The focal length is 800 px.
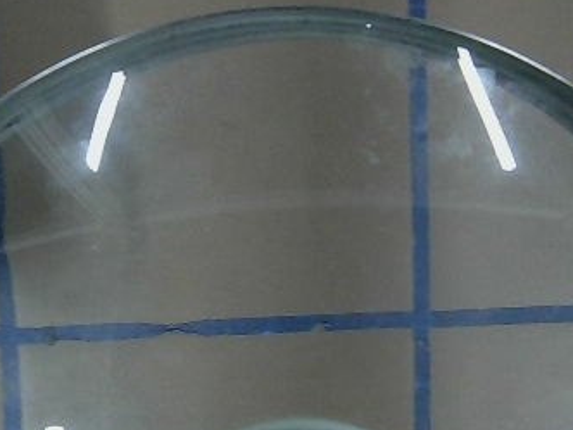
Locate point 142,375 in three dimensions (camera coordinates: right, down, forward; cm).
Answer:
(-8.2, 9.1, 44.9)

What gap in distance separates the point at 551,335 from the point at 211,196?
0.705 feet

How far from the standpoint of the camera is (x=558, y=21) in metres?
0.46

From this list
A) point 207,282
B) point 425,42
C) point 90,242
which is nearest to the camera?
point 425,42

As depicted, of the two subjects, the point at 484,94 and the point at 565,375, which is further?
the point at 565,375

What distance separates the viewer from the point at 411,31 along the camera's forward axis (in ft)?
0.61

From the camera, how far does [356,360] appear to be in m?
0.46

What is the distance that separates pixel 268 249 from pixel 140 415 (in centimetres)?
11.9

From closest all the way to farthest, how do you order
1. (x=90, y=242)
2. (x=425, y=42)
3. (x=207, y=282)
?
(x=425, y=42)
(x=90, y=242)
(x=207, y=282)

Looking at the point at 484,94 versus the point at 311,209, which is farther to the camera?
the point at 311,209

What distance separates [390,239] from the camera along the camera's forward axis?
460mm

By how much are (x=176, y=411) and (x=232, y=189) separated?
0.13 metres

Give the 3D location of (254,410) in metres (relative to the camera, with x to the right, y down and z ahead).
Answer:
(-0.018, 0.112, 0.457)

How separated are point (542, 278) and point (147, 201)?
231mm

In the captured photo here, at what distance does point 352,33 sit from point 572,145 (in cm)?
6.0

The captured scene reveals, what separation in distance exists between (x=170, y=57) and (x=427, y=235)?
299 mm

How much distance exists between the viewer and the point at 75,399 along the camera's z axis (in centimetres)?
44.4

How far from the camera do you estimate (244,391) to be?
0.46m

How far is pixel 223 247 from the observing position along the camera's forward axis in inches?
17.67

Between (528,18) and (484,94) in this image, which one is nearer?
(484,94)

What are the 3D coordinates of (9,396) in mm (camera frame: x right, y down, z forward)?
(-156, 102, 440)

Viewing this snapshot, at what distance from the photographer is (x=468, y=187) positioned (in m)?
0.46

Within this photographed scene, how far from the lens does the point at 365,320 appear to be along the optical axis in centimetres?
46.1
